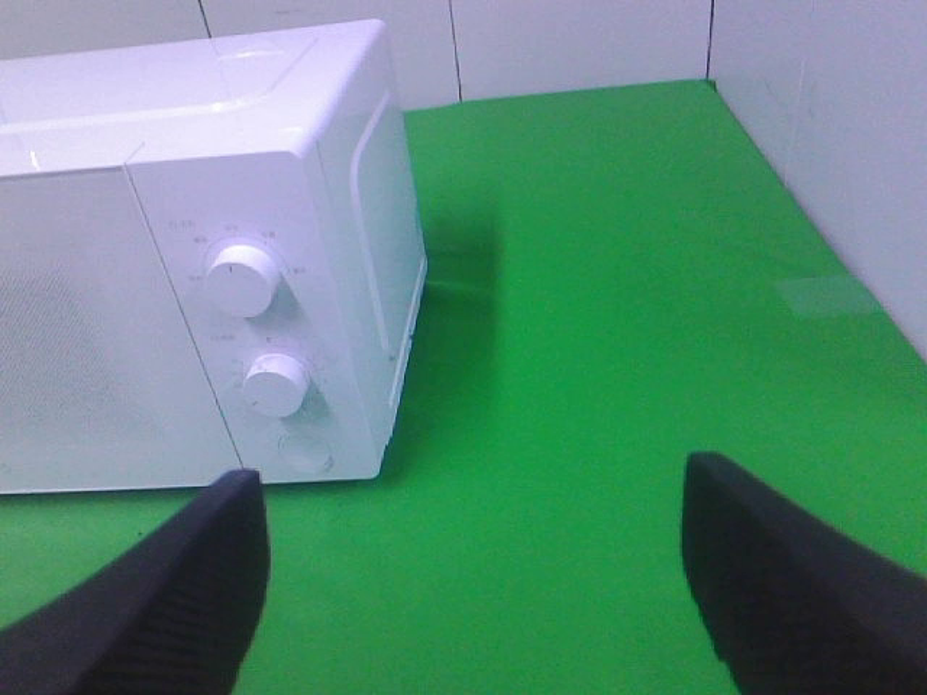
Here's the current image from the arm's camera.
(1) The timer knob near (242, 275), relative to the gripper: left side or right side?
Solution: From what I can see, left.
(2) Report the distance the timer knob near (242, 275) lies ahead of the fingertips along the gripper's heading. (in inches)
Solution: 8.0 inches.
